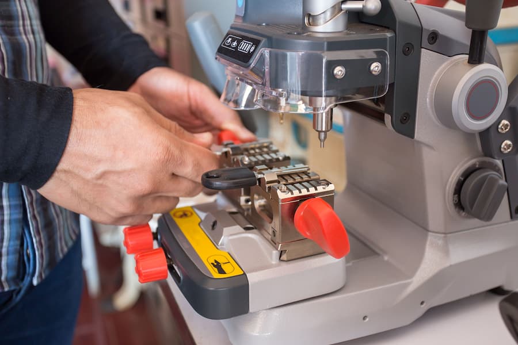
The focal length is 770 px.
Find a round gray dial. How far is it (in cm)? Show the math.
Pixel: (483, 194)
Opposite edges: (475, 217), (491, 169)
Size in the image = sqrt((491 - 475)**2 + (217 - 169)**2) = 51 px
Actual size ~ 3.7 cm
Depth = focal length * actual size / size in the image = 770 * 3.7 / 51 = 55.9 cm
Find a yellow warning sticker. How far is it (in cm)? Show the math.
Pixel: (205, 244)
Opposite edges: (175, 209), (231, 276)
Size in the image = sqrt((231 - 175)**2 + (276 - 209)**2) = 87 px
Actual size ~ 6.4 cm
Depth = focal length * actual size / size in the image = 770 * 6.4 / 87 = 56.6 cm
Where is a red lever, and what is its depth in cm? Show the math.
Pixel: (322, 226)
Opposite edges: (301, 203), (346, 254)
Size in the image = sqrt((346 - 301)**2 + (254 - 203)**2) = 68 px
Actual size ~ 4.5 cm
Depth = focal length * actual size / size in the image = 770 * 4.5 / 68 = 51.0 cm
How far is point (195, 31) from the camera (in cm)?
76.2
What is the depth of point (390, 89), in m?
0.532
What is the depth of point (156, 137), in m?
0.550
